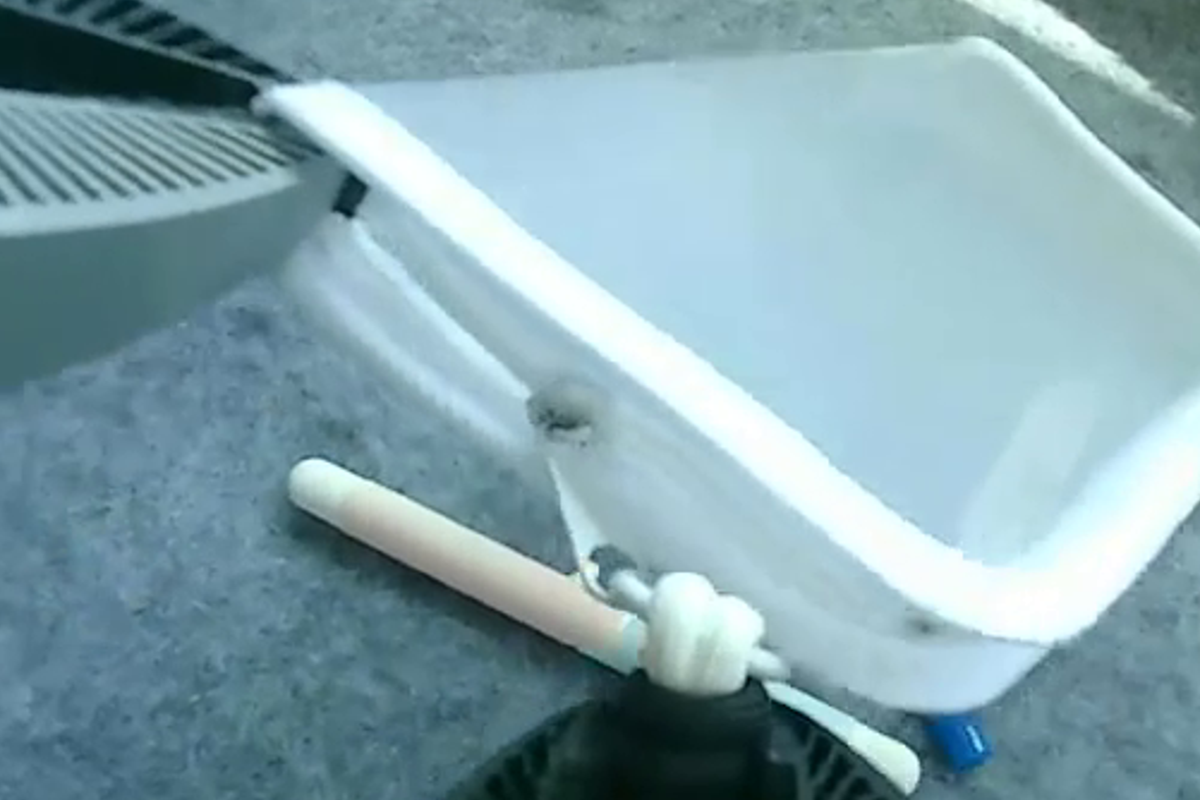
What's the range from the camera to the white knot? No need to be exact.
About 12 cm.
